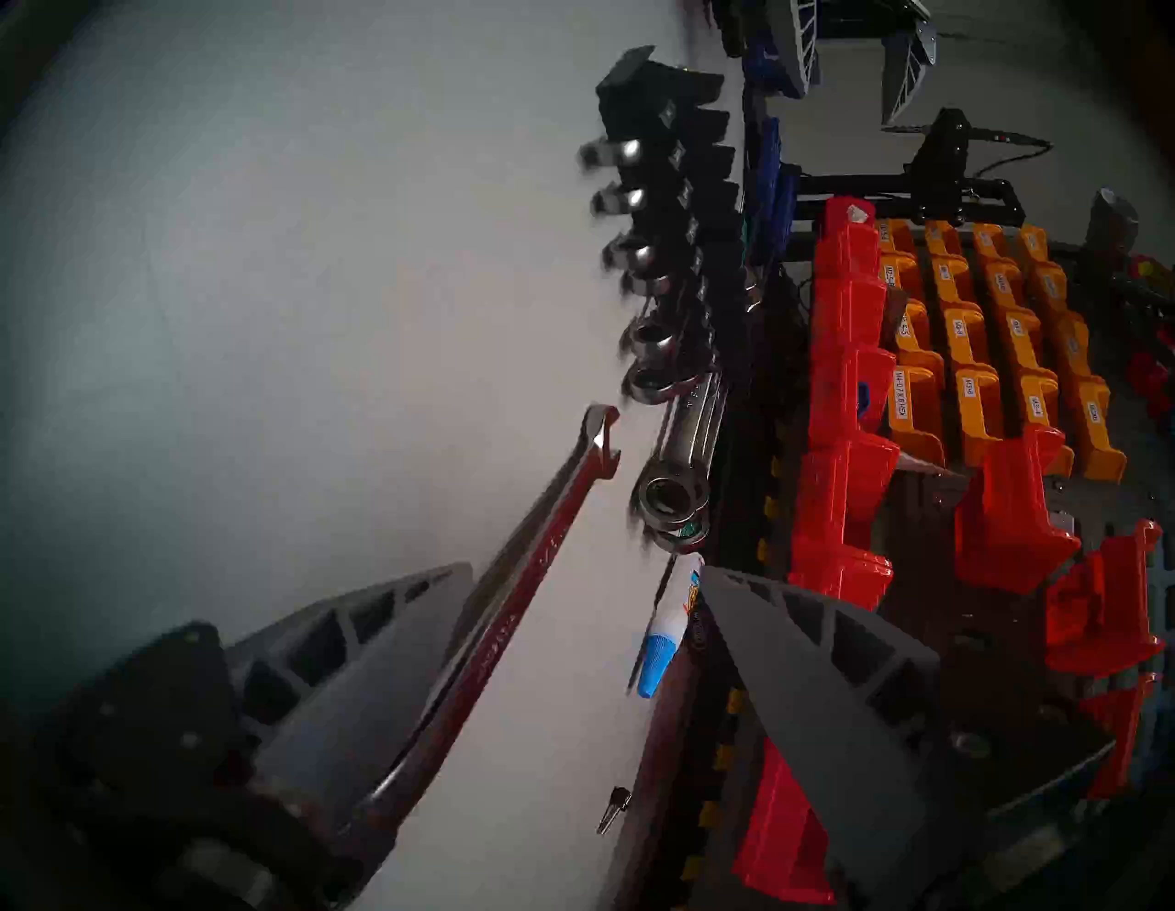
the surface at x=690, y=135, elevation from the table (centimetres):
3
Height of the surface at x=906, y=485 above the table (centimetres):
20
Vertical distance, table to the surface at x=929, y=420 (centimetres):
22
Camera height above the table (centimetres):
8
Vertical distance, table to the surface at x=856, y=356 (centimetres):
12
